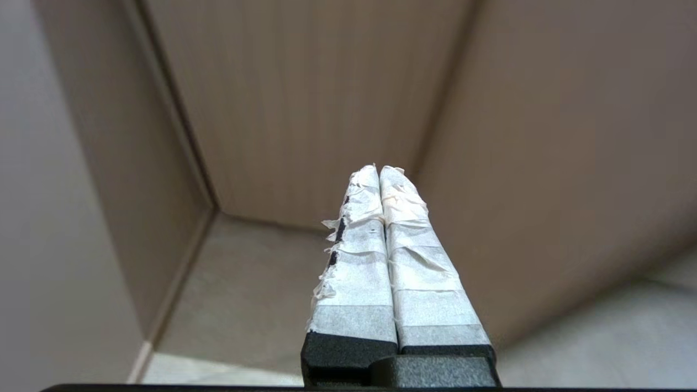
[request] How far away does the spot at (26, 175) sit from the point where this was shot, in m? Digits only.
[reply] 0.386
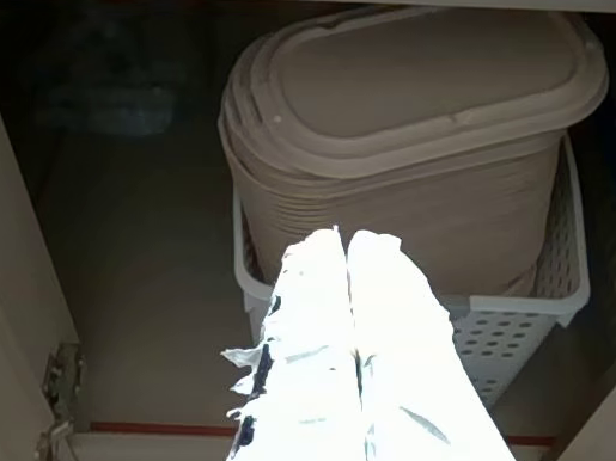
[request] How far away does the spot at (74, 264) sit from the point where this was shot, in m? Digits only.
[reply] 0.811
